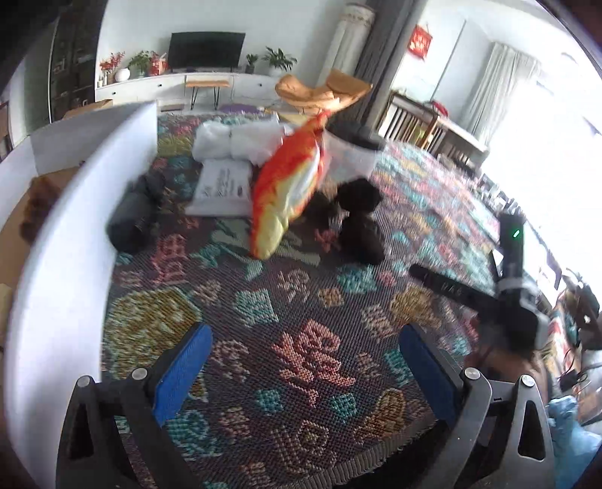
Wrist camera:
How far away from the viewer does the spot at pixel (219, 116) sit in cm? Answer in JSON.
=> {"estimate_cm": 48.9}
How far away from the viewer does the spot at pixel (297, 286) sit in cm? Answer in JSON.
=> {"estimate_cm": 22.8}
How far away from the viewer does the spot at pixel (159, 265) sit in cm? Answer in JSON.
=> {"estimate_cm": 19.6}
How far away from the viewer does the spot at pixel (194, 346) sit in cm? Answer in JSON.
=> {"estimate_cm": 9.3}
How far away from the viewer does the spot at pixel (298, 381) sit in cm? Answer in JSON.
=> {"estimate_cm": 16.7}
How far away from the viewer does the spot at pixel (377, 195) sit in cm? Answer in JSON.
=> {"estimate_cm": 26.8}
